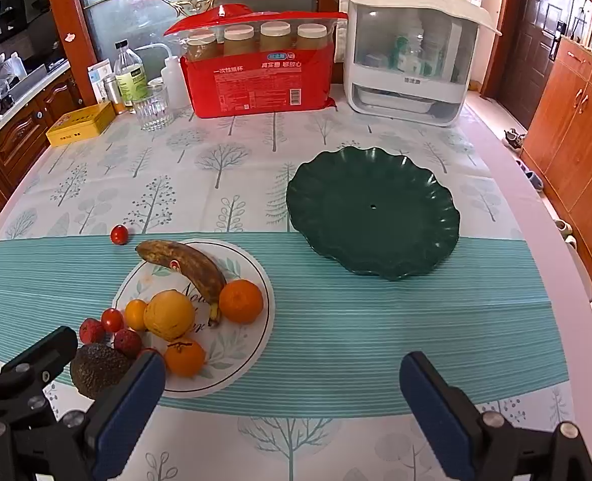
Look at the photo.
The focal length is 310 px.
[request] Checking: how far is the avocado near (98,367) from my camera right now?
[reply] 23.5 centimetres
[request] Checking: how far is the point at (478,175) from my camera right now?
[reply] 49.1 centimetres
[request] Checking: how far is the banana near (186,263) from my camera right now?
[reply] 33.5 centimetres
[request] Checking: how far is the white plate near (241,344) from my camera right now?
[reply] 30.8 centimetres
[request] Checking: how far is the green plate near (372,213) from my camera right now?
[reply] 41.2 centimetres
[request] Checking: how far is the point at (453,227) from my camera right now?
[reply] 37.6 centimetres
